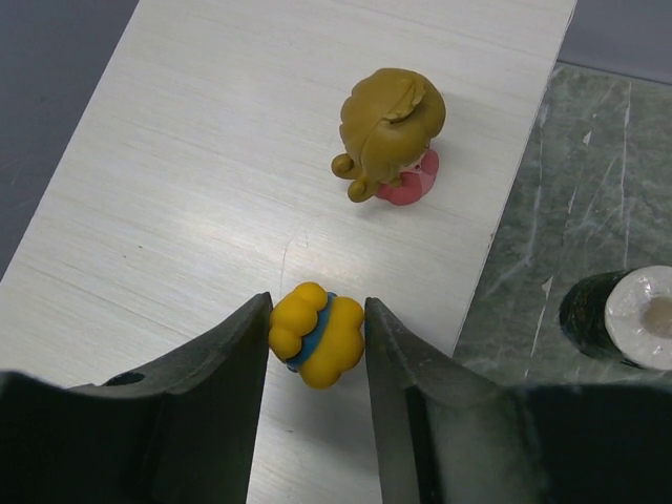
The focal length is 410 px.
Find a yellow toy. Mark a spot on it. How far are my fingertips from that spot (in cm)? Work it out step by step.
Where the fingertips would meet: pixel (318, 303), depth ≈ 14.9 cm
Yellow toy: pixel (316, 338), depth ≈ 12.4 cm
Ahead = object depth - fingertip depth = 12.4 - 14.9 = -2.5 cm
Right of the fingertips ≈ 0.0 cm
Down from the fingertips ≈ 0.8 cm
Total distance = sqrt(ahead^2 + right^2 + down^2) = sqrt((-2.5)^2 + 0.0^2 + 0.8^2) = 2.6 cm
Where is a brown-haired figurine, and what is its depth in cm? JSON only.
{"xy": [393, 114], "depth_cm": 12.1}
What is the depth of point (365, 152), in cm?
13.4
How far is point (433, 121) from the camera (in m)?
0.128
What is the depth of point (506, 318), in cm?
49.2
